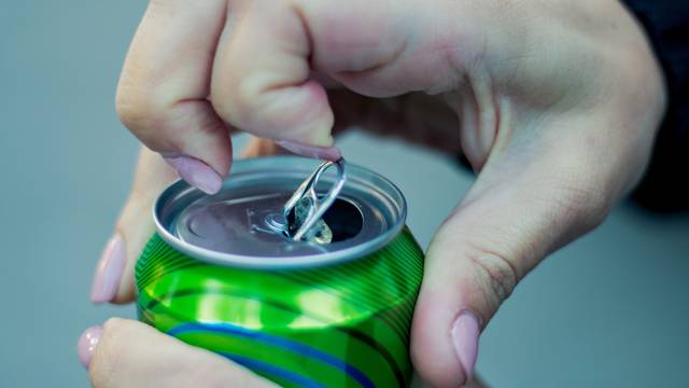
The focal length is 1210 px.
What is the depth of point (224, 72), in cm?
26.0
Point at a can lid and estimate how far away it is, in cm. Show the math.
Position in the image: (262, 217)
Edge pixels: (156, 221), (406, 210)
Span in the image = √((406 − 156)² + (221 − 210)²) = 250 px
Actual span ≈ 5.6 cm
Distance from the camera = focal length × actual span ÷ span in the image = 1210 × 5.6 ÷ 250 = 27.1 cm
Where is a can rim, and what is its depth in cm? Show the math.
Position in the image: (295, 259)
Edge pixels: (157, 231), (405, 220)
Span in the image = √((405 − 157)² + (231 − 220)²) = 248 px
Actual span ≈ 5.1 cm
Distance from the camera = focal length × actual span ÷ span in the image = 1210 × 5.1 ÷ 248 = 24.9 cm
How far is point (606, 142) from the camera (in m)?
0.296
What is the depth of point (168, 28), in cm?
26.7
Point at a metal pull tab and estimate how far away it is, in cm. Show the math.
Position in the image: (311, 203)
Edge pixels: (289, 236), (341, 158)
Span in the image = √((341 − 289)² + (236 − 158)²) = 94 px
Actual span ≈ 2.1 cm
Distance from the camera = focal length × actual span ÷ span in the image = 1210 × 2.1 ÷ 94 = 27.0 cm
